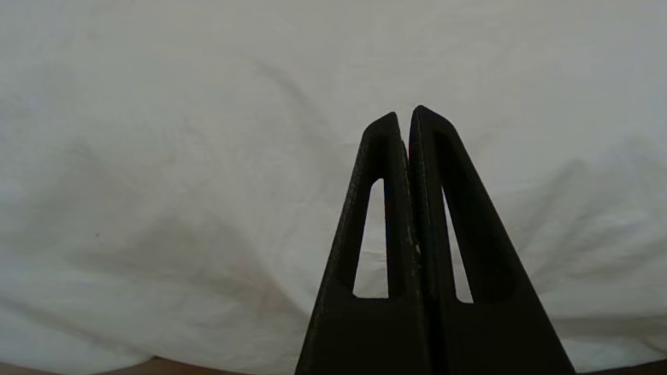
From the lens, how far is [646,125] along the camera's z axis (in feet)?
1.072

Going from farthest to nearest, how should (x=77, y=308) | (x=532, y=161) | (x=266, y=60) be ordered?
(x=77, y=308) → (x=266, y=60) → (x=532, y=161)

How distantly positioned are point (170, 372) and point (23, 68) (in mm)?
629

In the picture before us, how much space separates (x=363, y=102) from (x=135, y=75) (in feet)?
0.500

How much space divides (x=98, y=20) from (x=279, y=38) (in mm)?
133

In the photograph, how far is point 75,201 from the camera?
378 millimetres

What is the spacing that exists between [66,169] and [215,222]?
109 mm

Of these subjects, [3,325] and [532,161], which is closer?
[532,161]

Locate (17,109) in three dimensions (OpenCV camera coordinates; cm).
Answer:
(-21.3, -5.3, 37.9)

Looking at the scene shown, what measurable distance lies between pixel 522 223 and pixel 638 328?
5.04 inches

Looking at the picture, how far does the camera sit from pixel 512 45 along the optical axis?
35.6 cm

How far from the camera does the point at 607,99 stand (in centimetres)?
33.3

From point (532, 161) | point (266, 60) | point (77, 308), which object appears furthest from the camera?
point (77, 308)

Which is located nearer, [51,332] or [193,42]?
[193,42]

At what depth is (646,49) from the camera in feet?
1.118

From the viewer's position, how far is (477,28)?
36.7 cm

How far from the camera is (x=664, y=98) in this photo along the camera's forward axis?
33.0cm

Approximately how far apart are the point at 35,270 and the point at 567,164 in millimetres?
362

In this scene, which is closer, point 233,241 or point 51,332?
point 233,241

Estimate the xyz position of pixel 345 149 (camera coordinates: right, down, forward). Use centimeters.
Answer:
(0.7, -2.4, 34.8)

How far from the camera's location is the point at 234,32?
1.232 feet

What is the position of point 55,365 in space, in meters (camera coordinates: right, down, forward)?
(-0.215, 0.137, 0.445)

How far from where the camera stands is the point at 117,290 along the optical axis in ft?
1.327
